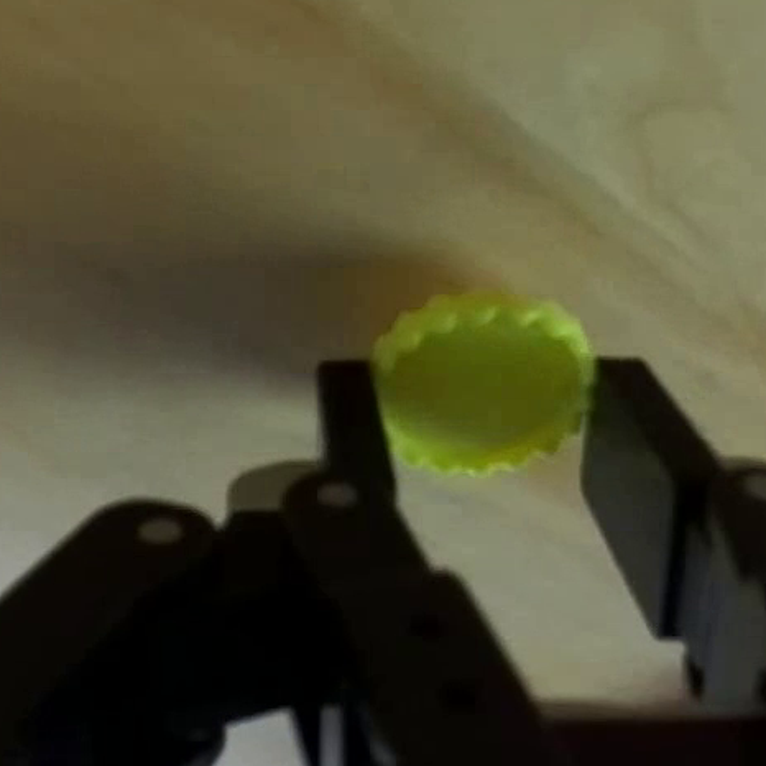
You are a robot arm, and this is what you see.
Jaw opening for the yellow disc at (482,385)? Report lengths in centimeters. about 3.0cm
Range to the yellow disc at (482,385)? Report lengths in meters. about 0.159m
